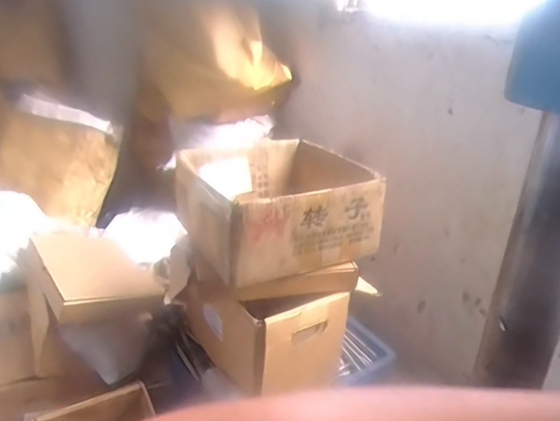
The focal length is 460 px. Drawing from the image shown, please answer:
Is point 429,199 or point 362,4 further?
point 362,4

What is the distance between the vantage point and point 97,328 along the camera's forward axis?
846mm

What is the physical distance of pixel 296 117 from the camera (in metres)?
1.528

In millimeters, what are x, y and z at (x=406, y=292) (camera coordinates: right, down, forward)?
(356, 230, 1304)

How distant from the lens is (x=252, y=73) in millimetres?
1438

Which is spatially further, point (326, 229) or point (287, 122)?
point (287, 122)

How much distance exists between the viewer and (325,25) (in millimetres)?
1409

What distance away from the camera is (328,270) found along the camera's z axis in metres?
0.765

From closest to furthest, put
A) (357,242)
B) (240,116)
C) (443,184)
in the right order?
(357,242), (443,184), (240,116)

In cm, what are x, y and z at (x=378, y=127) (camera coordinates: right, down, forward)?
(27.4, -22.9, 128.7)

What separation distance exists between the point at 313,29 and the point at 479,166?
0.694 metres

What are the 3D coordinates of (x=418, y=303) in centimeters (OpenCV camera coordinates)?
(38.2, 25.5, 128.1)

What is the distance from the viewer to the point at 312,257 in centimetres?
73.6

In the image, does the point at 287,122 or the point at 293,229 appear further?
the point at 287,122

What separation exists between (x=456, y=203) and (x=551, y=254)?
2.549 ft

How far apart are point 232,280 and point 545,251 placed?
42.9 centimetres

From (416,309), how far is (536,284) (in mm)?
916

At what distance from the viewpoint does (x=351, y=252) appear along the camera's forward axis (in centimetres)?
77.7

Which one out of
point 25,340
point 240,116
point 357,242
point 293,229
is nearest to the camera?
point 293,229

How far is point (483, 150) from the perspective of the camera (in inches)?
43.17

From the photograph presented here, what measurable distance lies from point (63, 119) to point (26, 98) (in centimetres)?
24.0

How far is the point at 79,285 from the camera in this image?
101.0cm

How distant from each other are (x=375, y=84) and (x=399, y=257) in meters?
0.477
